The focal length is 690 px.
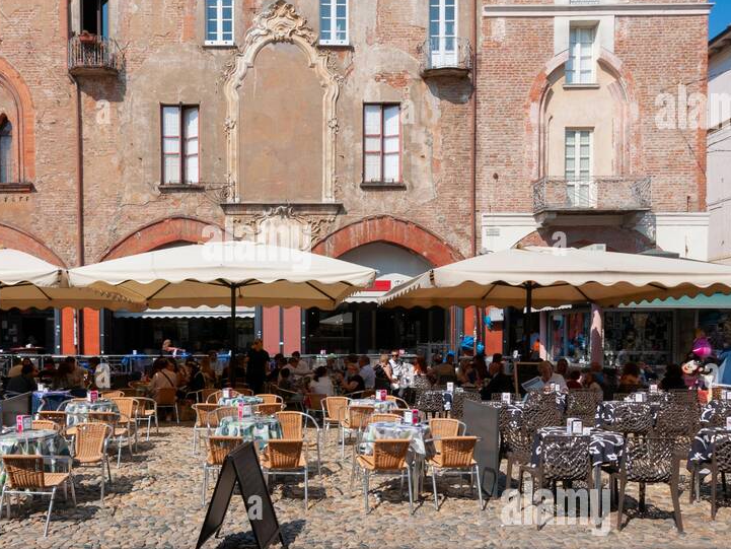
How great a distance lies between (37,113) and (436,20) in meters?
12.2

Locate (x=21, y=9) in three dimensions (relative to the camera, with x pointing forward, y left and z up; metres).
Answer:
(19.28, 10.15, 7.86)

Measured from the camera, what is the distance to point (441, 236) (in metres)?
20.8

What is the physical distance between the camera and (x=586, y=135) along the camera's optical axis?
72.4 ft

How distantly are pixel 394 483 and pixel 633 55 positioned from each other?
17.9 metres

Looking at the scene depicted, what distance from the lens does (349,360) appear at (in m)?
18.8

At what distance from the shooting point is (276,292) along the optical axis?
13462mm

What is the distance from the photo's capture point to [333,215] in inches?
805

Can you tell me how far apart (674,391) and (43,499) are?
8804mm

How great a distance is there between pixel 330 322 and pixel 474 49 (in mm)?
9253

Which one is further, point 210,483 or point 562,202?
point 562,202

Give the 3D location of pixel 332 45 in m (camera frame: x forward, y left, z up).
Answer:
(20.74, 1.06, 6.80)

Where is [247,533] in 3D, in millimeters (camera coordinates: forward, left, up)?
(6319, 1106, -2430)

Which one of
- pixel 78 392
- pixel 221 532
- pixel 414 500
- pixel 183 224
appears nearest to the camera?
pixel 221 532

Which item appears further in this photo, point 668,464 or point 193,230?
point 193,230

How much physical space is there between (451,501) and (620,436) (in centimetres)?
185

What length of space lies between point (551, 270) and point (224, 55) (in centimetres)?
1395

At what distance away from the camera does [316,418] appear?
41.1 ft

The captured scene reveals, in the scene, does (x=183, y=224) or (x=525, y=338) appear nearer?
(x=525, y=338)

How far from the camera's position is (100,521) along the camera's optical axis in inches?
255

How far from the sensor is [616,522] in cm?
698

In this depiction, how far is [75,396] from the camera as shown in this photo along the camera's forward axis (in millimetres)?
10800

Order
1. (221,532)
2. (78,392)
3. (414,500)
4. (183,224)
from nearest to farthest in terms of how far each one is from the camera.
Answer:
(221,532) → (414,500) → (78,392) → (183,224)
